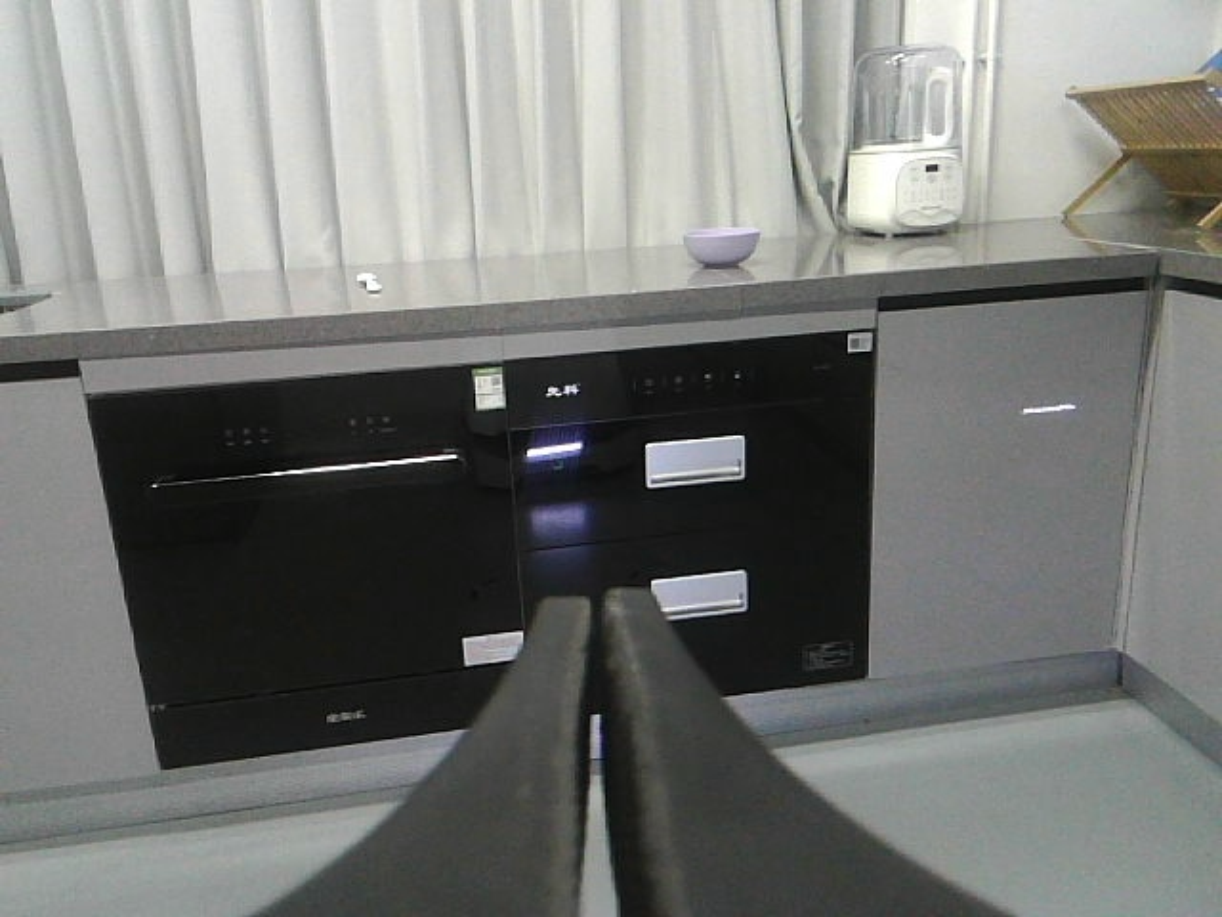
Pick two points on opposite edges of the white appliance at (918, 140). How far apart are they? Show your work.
Actual size ≈ 22.0 cm
Edge pixels: (852, 140), (959, 140)
Size in the image = 959 - 852 = 107 px
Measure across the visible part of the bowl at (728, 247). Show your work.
Actual size ≈ 11.5 cm
Edge pixels: (686, 247), (755, 247)
Size in the image = 755 - 686 = 69 px
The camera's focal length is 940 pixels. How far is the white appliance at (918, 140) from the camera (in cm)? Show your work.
Depth = focal length · actual size / size in the image = 940 · 22.0 / 107 = 193.3 cm
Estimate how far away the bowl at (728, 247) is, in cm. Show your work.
Depth = focal length · actual size / size in the image = 940 · 11.5 / 69 = 156.7 cm
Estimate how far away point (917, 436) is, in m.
1.549
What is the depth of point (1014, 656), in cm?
170.1
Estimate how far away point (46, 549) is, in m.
1.388
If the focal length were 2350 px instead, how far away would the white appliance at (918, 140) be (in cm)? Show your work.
Depth = focal length · actual size / size in the image = 2350 · 22.0 / 107 = 483.2 cm
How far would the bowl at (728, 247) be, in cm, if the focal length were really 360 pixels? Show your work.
Depth = focal length · actual size / size in the image = 360 · 11.5 / 69 = 60.0 cm
